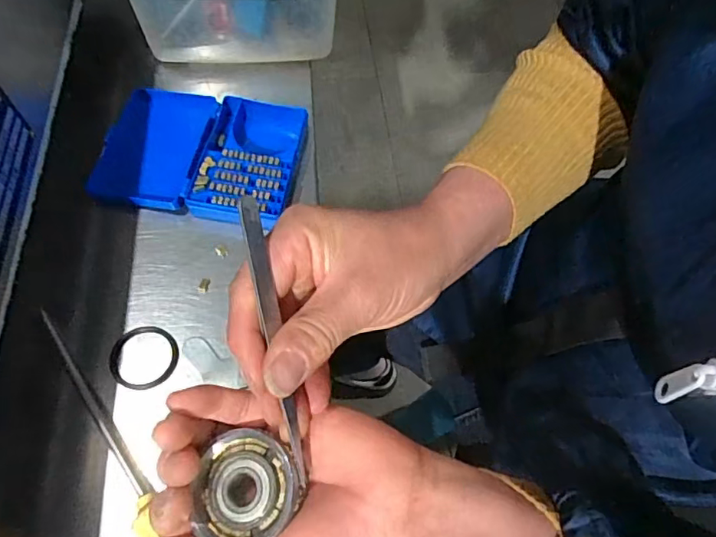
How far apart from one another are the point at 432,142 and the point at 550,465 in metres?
1.026

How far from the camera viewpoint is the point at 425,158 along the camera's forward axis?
49.69 inches

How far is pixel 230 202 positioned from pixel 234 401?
0.179 metres

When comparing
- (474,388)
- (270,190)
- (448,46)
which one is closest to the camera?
(270,190)

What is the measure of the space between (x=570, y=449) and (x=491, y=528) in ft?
0.477

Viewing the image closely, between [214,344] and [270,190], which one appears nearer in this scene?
[214,344]

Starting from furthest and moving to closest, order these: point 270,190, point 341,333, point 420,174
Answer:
1. point 420,174
2. point 270,190
3. point 341,333

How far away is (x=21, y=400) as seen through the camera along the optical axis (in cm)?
34.1

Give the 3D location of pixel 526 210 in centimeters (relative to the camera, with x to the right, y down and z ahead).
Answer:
(9.5, -3.3, 29.9)

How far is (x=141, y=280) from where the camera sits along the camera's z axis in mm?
363

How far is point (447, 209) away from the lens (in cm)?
26.3

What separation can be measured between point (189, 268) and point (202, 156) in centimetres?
8.6

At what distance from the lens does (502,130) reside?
305 mm

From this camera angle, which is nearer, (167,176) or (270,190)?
(270,190)

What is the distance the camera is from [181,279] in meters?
0.366

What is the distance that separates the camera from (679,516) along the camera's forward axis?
266 millimetres

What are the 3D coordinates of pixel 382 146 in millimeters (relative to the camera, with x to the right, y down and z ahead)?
(59, -292, 1265)

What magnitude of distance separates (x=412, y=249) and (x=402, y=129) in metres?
1.114

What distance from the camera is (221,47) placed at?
0.443 m

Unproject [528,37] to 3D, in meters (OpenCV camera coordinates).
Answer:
(0.467, -0.631, 1.454)

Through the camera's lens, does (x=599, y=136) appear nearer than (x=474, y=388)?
Yes

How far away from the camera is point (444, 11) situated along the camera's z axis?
1.472m

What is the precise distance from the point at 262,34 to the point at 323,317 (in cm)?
31.1
